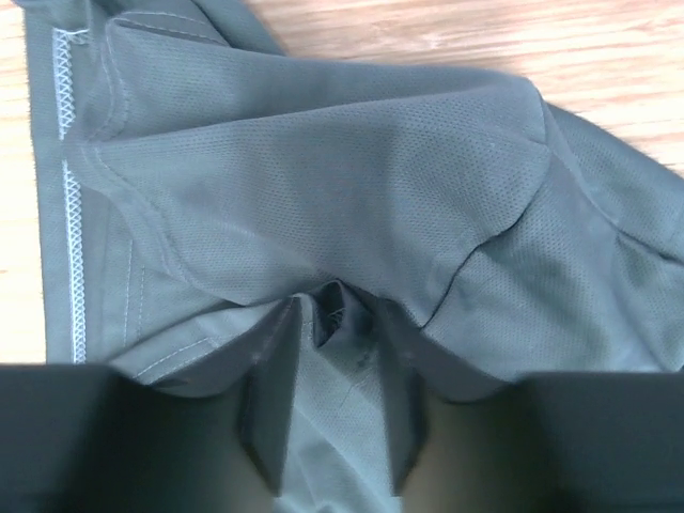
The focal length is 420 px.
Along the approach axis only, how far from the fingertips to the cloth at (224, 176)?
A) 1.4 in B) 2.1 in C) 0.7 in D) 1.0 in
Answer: A
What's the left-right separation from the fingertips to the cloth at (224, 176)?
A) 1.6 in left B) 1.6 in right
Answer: A
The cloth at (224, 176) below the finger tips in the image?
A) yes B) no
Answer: B
